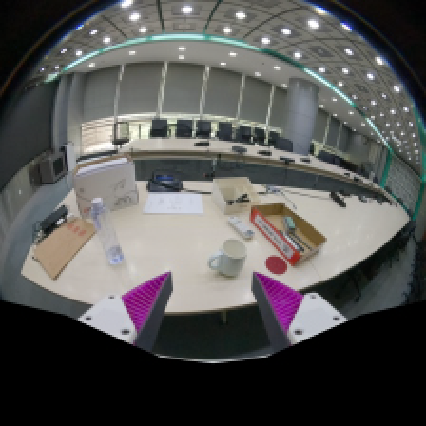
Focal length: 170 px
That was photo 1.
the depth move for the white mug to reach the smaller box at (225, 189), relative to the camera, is farther
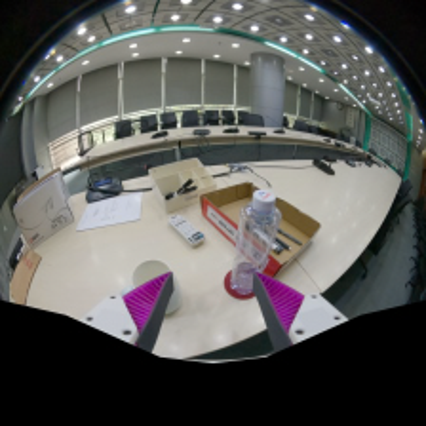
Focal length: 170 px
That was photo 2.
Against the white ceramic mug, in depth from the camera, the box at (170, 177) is farther.
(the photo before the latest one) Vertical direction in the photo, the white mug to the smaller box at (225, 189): up.
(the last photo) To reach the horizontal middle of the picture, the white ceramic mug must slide right.
